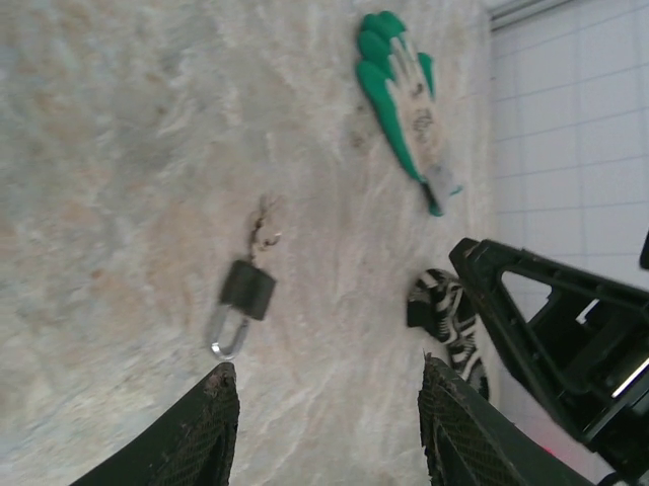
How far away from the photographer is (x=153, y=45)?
215 mm

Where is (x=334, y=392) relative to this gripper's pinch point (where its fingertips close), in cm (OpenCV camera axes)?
(0.7, 8.4, 22.0)

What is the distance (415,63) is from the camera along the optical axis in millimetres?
400

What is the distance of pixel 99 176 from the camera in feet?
0.63

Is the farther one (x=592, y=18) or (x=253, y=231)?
(x=592, y=18)

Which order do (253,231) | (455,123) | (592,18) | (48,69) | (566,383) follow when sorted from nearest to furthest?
(566,383) < (48,69) < (253,231) < (455,123) < (592,18)

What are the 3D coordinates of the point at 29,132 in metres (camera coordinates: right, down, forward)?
(-0.127, -0.049, 0.170)

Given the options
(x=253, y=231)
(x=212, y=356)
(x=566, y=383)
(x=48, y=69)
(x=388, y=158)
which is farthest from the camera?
(x=388, y=158)

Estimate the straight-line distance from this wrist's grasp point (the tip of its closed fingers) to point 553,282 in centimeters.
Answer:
11.4

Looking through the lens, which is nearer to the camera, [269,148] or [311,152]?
[269,148]

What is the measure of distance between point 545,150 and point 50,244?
73.6 centimetres

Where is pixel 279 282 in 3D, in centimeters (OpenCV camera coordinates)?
(-3.1, 2.6, 27.7)

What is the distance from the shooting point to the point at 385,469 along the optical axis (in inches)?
14.39

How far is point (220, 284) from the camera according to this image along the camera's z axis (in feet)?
0.79

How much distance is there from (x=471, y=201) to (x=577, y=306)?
409mm

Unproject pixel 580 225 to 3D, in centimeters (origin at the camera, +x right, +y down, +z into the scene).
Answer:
(41.8, -3.2, 64.0)

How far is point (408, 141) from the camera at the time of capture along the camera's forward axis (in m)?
0.40

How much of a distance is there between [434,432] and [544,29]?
2.753ft

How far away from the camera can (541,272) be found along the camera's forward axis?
0.16 m

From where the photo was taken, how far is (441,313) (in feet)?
1.43

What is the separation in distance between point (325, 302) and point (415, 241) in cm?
16.0

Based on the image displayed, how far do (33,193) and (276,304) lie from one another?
6.00 inches

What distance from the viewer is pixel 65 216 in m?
0.18

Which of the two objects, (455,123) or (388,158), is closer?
(388,158)

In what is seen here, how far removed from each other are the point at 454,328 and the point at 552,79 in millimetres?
513

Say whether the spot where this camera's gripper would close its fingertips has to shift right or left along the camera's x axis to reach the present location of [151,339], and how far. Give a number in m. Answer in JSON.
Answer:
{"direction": "left", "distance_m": 0.091}

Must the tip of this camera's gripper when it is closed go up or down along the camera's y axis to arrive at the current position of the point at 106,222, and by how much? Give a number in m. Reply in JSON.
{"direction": "up", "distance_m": 0.044}
